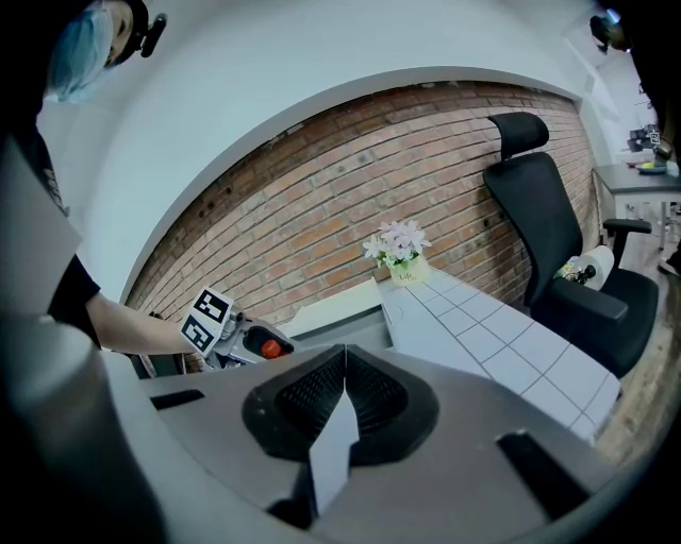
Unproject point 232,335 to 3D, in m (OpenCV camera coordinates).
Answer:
(-0.189, 0.113, 0.231)

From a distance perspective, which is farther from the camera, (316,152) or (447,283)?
(316,152)

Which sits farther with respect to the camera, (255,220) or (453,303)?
(255,220)

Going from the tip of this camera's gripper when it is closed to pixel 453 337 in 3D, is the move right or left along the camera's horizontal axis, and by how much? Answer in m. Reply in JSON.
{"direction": "right", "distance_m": 0.194}

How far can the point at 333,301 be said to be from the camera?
17.25 inches

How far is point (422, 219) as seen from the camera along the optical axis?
55.1 cm

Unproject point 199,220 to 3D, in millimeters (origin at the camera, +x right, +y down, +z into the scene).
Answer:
(-684, -232, 597)

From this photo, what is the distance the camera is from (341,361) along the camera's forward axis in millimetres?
93

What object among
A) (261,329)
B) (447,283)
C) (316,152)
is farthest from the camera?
(316,152)

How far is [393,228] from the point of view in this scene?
49.5 centimetres

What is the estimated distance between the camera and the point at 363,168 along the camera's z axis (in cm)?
52.4

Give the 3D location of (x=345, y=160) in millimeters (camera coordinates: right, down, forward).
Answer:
(7, -394, 521)

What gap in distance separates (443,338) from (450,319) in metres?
0.05

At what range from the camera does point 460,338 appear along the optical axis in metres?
0.22

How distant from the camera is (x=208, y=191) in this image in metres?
0.56

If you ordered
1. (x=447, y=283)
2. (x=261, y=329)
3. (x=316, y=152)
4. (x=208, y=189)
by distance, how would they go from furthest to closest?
1. (x=208, y=189)
2. (x=316, y=152)
3. (x=447, y=283)
4. (x=261, y=329)

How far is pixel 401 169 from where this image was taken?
51.6cm

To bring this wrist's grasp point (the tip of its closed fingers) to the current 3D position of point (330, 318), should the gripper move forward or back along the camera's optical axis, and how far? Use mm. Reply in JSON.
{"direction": "forward", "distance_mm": 257}

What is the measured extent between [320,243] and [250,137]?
1.517 feet

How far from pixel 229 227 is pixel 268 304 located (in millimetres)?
377

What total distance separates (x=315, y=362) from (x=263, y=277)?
25.52 inches

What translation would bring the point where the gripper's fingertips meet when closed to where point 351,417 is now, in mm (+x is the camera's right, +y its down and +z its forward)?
(19, 159, 75)

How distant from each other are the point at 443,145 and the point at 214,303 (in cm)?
85.4

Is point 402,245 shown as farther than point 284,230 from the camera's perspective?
No

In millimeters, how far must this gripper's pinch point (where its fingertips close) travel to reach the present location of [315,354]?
23

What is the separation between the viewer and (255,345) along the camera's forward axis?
270 mm

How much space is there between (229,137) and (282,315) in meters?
0.72
